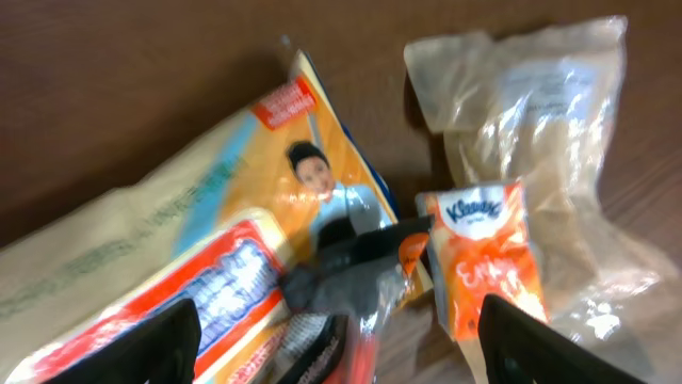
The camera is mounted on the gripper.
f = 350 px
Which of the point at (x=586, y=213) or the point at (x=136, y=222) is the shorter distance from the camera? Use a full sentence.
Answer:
When the point at (x=586, y=213) and the point at (x=136, y=222) are compared by distance to the camera, the closer is the point at (x=136, y=222).
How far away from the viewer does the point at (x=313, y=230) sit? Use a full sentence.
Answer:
The distance from the camera to the point at (x=313, y=230) is 14.8 centimeters.
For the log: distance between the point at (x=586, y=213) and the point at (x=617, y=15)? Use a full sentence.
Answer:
distance from the point at (x=586, y=213) to the point at (x=617, y=15) is roughly 17.6 centimeters
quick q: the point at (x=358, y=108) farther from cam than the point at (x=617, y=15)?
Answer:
no
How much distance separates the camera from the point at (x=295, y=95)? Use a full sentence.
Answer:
The camera is separated from the point at (x=295, y=95) by 15.0 centimeters.
